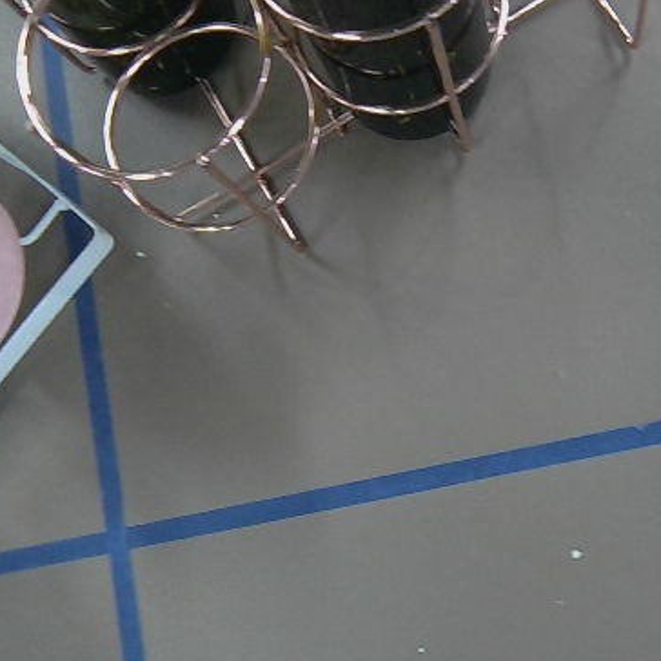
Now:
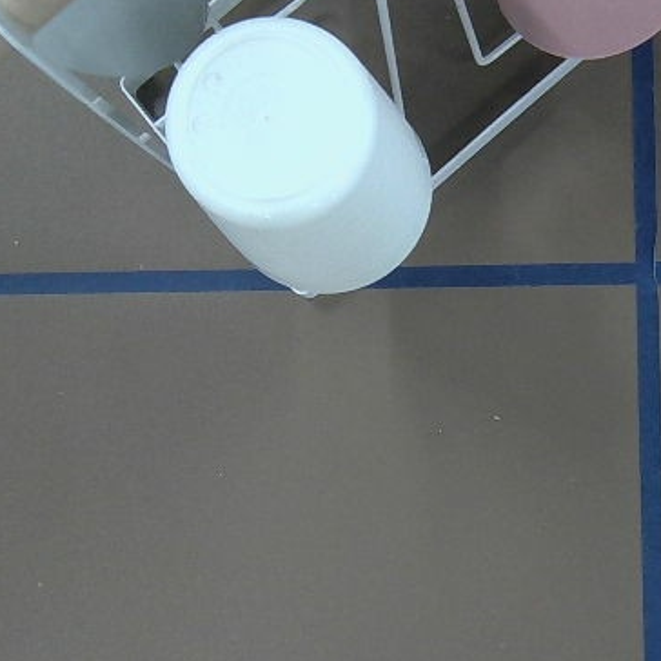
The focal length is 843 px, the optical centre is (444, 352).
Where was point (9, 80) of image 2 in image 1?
out of view
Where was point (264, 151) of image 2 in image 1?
out of view
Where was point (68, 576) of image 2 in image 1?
out of view
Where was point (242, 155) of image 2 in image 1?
out of view
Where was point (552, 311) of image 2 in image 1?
[34, 595]
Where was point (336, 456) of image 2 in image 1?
out of view
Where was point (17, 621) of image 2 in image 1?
out of view
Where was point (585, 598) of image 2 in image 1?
out of view
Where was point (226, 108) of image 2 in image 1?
out of view
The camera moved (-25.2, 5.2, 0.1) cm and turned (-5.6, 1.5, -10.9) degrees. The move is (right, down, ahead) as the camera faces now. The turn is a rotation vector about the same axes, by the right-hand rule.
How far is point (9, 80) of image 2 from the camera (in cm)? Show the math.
Same point in image 1: out of view, so can't triangulate
Depth by eye ≈ 39.2 cm
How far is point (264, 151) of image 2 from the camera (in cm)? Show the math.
Same point in image 1: out of view, so can't triangulate
Depth by eye ≈ 21.8 cm
